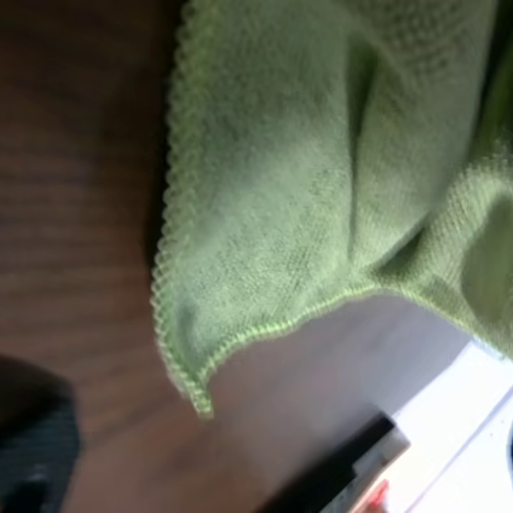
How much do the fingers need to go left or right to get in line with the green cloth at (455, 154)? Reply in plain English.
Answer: Compared with the fingertips, the green cloth sits off to the side by 0.040 m to the right.
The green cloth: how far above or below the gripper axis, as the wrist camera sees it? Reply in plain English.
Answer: Measured in the wrist cam image, the green cloth's vertical distance from the end effector's aim line is 0.046 m up.
